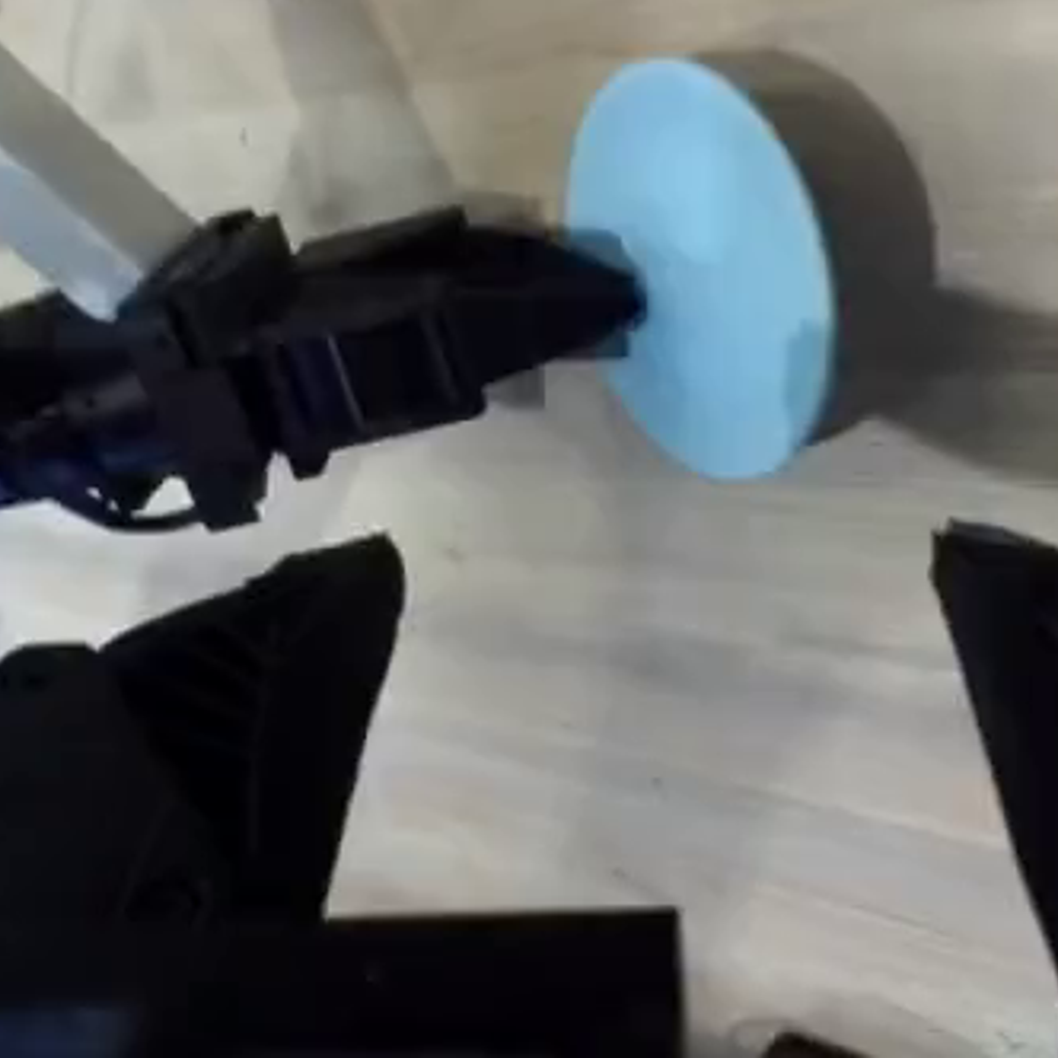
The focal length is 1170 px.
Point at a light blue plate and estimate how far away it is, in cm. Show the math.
Pixel: (686, 183)
Endpoints: (647, 62), (762, 473)
Size in the image = √((762 − 647)² + (473 − 62)²) = 427 px
Physical size ≈ 11.0 cm
Depth = focal length × physical size ÷ size in the image = 1170 × 11.0 ÷ 427 = 30.1 cm
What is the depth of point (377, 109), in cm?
38.7
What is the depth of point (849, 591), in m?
0.346
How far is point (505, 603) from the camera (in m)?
0.424
